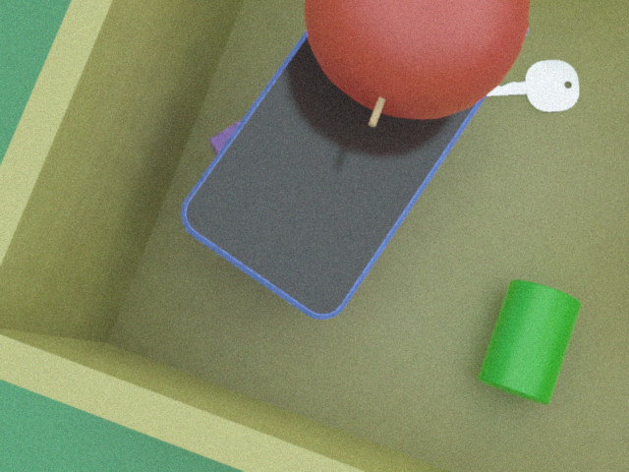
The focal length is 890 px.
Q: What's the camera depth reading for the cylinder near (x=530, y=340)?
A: 0.385 m.
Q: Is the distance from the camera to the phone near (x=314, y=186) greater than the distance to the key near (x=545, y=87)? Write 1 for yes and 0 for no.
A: 0
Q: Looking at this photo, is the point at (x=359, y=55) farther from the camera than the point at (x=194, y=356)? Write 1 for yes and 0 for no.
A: 0
